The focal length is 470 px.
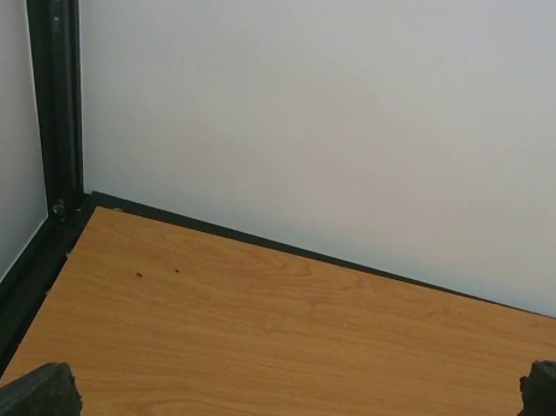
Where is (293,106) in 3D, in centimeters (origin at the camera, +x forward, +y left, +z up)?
(43.5, -1.4, 9.3)

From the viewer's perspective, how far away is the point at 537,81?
388 millimetres

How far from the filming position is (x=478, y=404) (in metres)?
0.44

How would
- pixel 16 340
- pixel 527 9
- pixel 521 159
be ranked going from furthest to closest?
1. pixel 521 159
2. pixel 16 340
3. pixel 527 9

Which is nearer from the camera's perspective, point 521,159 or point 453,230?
point 521,159

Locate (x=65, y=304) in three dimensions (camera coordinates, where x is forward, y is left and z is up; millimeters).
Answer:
(409, 184, -84)

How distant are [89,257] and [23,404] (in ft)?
1.31

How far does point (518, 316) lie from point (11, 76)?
0.58 m

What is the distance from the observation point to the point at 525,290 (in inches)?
21.86

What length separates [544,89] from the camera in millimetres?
392

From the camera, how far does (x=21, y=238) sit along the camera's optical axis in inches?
18.97

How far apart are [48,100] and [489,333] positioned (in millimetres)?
512

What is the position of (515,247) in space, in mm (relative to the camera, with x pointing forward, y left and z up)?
(512, -264, -43)

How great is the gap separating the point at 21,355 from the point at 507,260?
0.49 m

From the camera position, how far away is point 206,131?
0.47 m

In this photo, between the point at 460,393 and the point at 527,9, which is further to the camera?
the point at 460,393

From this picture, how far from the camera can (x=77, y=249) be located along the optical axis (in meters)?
0.46

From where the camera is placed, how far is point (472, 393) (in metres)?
0.45

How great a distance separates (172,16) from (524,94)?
11.98 inches

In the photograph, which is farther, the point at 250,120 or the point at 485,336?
the point at 485,336

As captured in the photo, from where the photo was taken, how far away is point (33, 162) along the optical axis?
1.518 ft

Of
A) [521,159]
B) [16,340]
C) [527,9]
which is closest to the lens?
[527,9]

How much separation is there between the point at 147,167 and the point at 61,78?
121 millimetres
